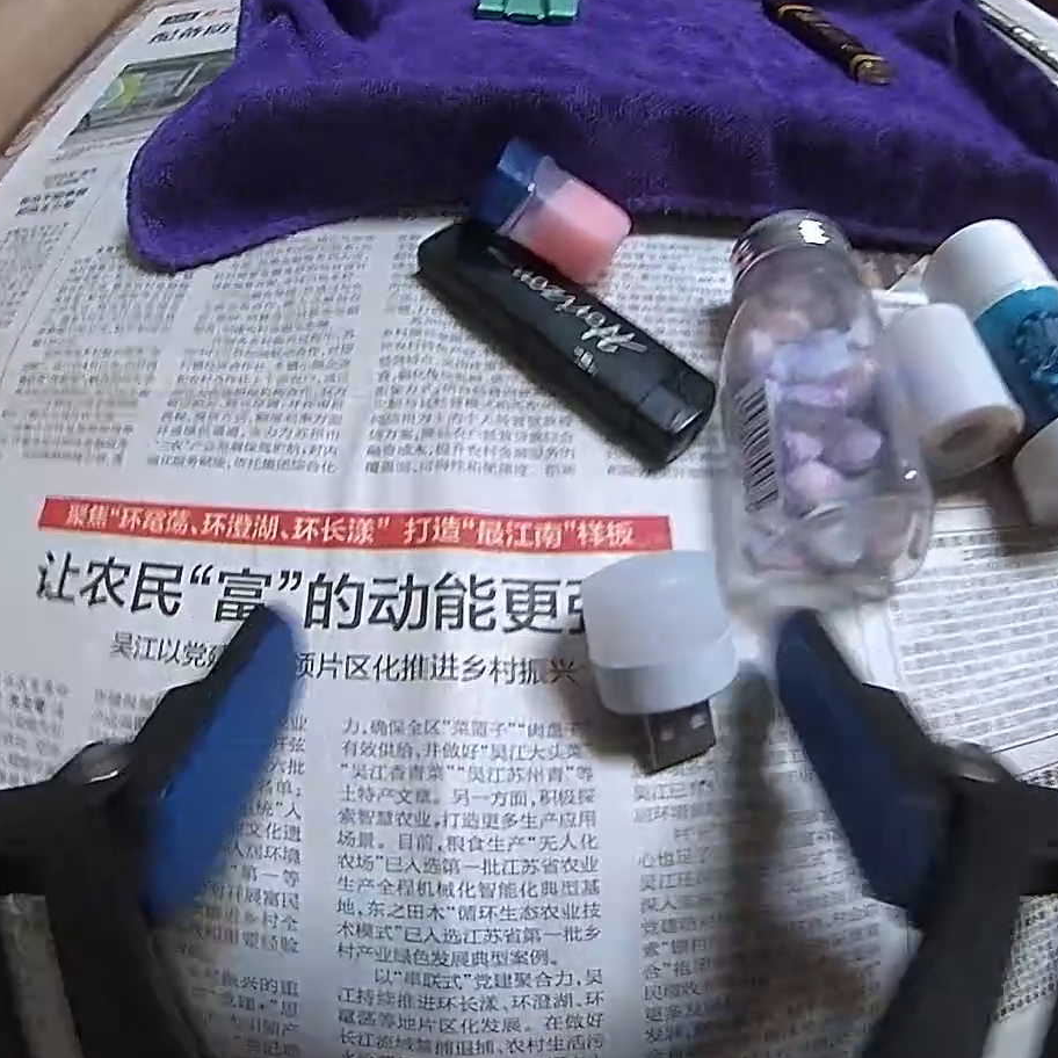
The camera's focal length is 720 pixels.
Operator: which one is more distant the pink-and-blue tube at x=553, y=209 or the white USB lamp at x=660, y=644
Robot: the pink-and-blue tube
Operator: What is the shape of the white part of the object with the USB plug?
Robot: A short, rounded cylinder.
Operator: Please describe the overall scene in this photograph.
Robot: Several small objects lie on a surface covered with Chinese newspaper, including a black item with white lettering, a clear bottle of pastel-coloured pieces, and a white object with a USB plug. A purple towel is spread across the top of the view, with a few items resting on it. The two blue-padded jaws of a gripper extend into the scene from the lower left and lower right.
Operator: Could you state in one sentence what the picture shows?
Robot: The picture shows an open gripper with blue pads above an assortment of small items on newspaper, with a purple towel behind them.
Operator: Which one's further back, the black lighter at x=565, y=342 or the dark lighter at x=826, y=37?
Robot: the dark lighter
